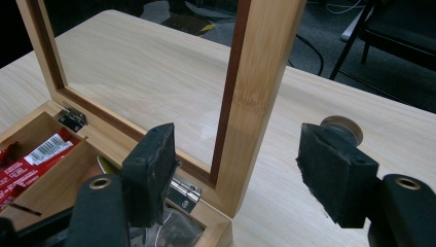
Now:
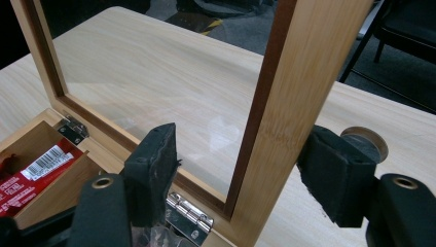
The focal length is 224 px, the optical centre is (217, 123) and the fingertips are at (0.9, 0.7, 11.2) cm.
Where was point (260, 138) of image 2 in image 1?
[234, 106]
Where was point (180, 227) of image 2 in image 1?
[172, 199]
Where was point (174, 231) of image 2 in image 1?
[166, 204]
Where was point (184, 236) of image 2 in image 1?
[175, 207]
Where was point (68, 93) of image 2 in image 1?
[67, 85]
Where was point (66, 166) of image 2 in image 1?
[66, 152]
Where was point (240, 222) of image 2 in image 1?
[223, 188]
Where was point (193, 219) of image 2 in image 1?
[184, 191]
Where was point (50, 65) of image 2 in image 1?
[52, 59]
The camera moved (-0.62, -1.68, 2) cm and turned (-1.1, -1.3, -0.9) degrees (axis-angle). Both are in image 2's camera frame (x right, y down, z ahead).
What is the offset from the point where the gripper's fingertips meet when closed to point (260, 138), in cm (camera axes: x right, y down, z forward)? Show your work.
In image 1: (234, 106)
Lens distortion: small
Corrected for the turn = (234, 106) rotated by (1.1, 1.3, 0.9) degrees = (239, 102)
Disparity in y = 102 - 138 = -36 px
Pixels from centre = 102 - 123 = -21 px
Depth = (focal length × move down - pixels from centre × move ahead) / disparity = (224 × (-1.68) - (-21) × 2) / (-36) = (-376.32 - (-42)) / (-36) = -334.32 / (-36) = 9.3 cm
Right of the camera = (x - centre x) × depth / focal length = (260 - 217) × 9.3 / 224 = 1.8 cm
Down from the camera = (y - centre y) × depth / focal length = (138 - 123) × 9.3 / 224 = 0.6 cm
From the fingertips = (right, down, depth) - fingertips = (1.8, 0.6, 9.3) - (0.9, 0.7, 11.2) = (0.9, -0.1, -1.9) cm
Between the fingers? yes
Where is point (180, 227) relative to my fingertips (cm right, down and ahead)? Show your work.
In image 1: (172, 199)
Lens distortion: small
Corrected for the turn = (172, 199) rotated by (1.1, 1.3, 0.9) degrees = (176, 193)
Disparity in y = 193 - 227 = -34 px
Pixels from centre = 193 - 123 = 70 px
Depth = (focal length × move down - pixels from centre × move ahead) / disparity = (224 × (-1.68) - 70 × 2) / (-34) = (-376.32 - 140) / (-34) = -516.32 / (-34) = 15.2 cm
Right of the camera = (x - centre x) × depth / focal length = (180 - 217) × 15.2 / 224 = -2.5 cm
Down from the camera = (y - centre y) × depth / focal length = (227 - 123) × 15.2 / 224 = 7.1 cm
From the fingertips = (right, down, depth) - fingertips = (-2.5, 7.1, 15.2) - (0.9, 0.7, 11.2) = (-3.4, 6.4, 4.0) cm
Between the fingers? no
